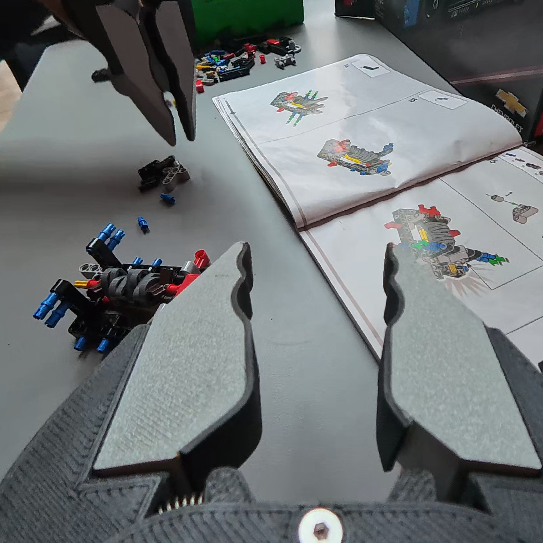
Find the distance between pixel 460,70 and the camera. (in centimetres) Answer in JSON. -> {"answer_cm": 33.9}
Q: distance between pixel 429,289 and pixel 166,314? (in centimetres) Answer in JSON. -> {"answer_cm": 7.3}
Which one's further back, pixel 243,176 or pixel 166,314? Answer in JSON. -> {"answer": "pixel 243,176"}
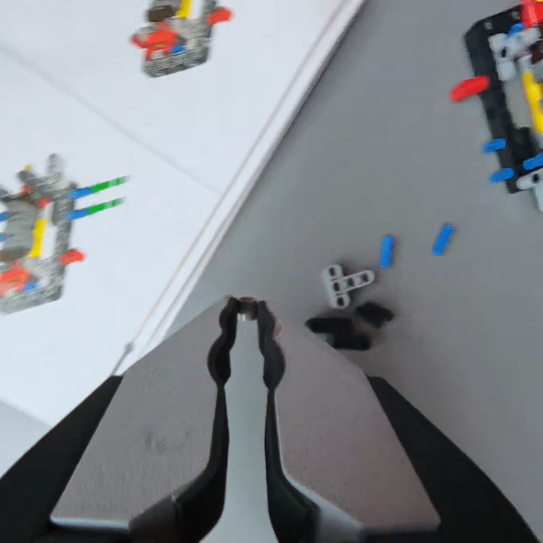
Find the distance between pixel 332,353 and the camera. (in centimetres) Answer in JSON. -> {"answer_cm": 10.2}
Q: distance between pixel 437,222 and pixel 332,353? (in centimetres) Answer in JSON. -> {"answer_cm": 15.4}
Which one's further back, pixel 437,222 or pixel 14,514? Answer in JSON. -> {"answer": "pixel 437,222"}
